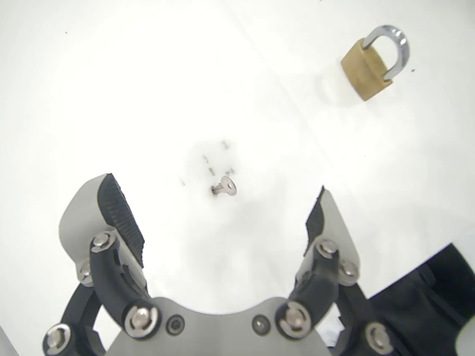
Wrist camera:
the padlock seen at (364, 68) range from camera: 16.1 cm
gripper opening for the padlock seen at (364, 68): 3.9 cm
